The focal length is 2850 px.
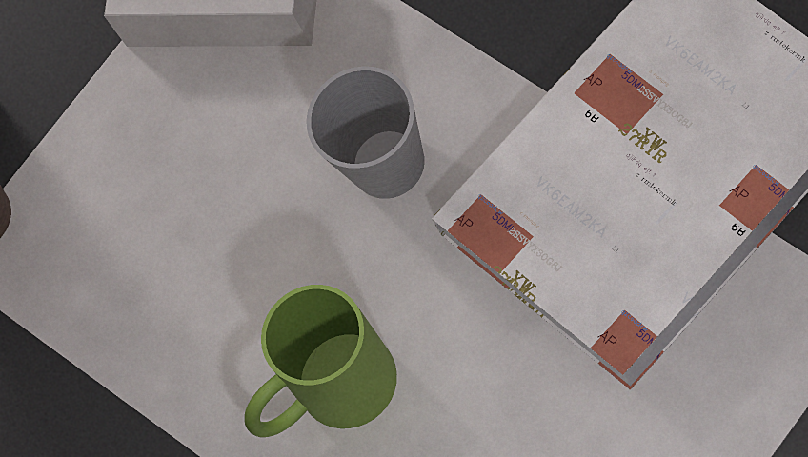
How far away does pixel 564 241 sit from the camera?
1827 millimetres

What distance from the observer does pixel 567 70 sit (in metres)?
1.870

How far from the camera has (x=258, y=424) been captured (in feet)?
5.898

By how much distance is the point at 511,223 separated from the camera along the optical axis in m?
1.839

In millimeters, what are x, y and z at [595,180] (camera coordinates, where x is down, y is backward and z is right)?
(-31, -1837, 123)

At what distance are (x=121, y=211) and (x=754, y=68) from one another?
0.440 m

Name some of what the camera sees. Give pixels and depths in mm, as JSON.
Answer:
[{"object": "mug", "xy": [317, 350], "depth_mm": 1868}]

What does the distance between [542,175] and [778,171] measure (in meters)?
0.153

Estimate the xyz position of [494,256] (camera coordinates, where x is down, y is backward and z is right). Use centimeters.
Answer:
(1.8, -183.4, 5.8)

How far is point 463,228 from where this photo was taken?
6.054 ft

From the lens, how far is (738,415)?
179.3 centimetres

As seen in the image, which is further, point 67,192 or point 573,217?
point 67,192

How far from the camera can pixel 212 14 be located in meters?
1.920

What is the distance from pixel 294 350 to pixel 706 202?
0.282 m

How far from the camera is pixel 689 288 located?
1797 mm

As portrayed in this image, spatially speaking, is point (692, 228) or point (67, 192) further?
point (67, 192)

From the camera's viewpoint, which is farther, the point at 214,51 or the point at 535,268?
the point at 214,51

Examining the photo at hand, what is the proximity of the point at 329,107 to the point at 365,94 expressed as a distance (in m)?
0.027
